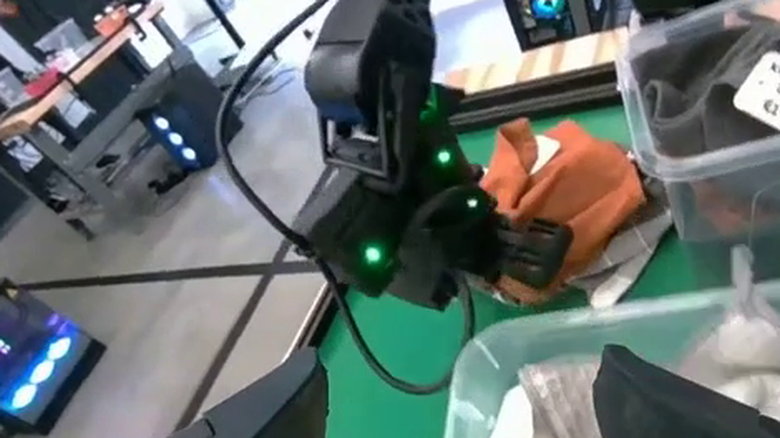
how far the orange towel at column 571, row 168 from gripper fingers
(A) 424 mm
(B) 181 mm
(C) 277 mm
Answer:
(A) 424 mm
